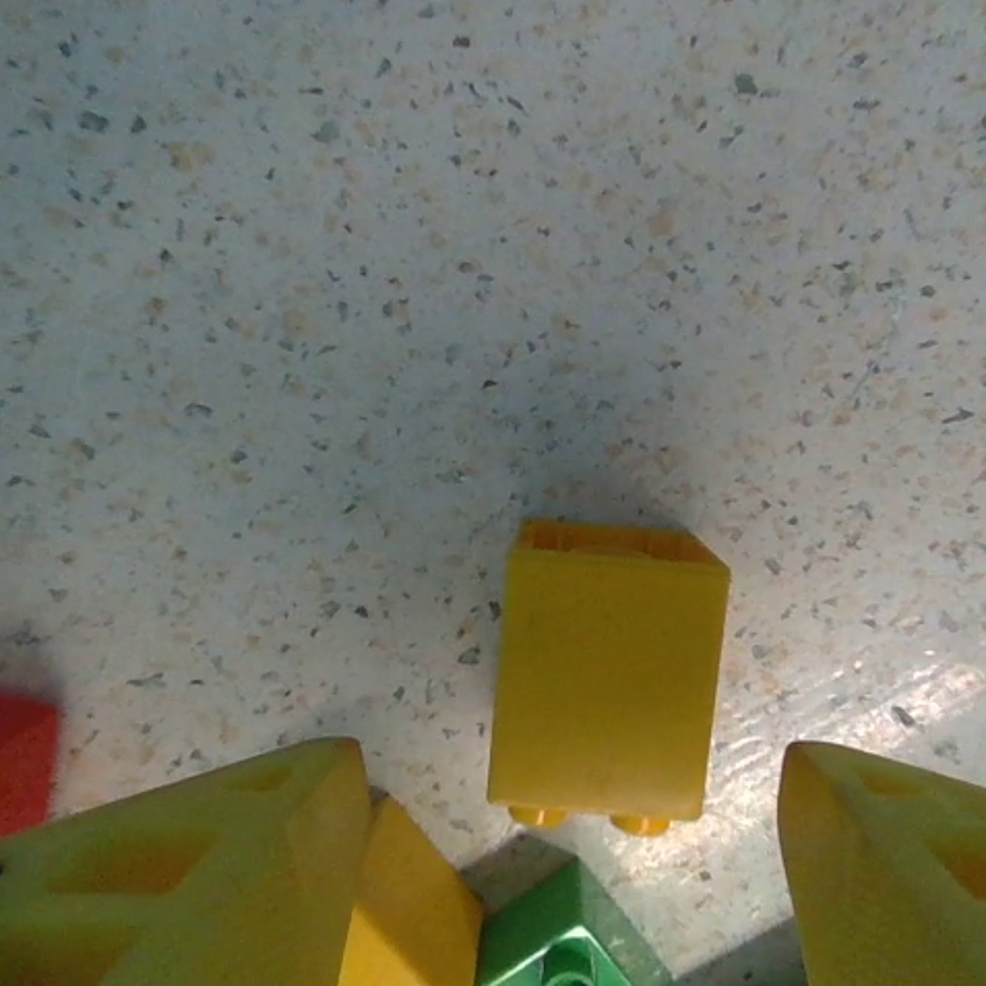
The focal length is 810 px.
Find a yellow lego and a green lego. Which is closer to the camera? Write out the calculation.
Yellow lego: pixel (610, 672), depth ≈ 11.4 cm
Green lego: pixel (567, 935), depth ≈ 13.4 cm
Comparison: 11.4 < 13.4
Closer to the camera: yellow lego
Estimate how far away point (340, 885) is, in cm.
8.6
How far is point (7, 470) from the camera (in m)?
0.143
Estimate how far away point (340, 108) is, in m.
0.137
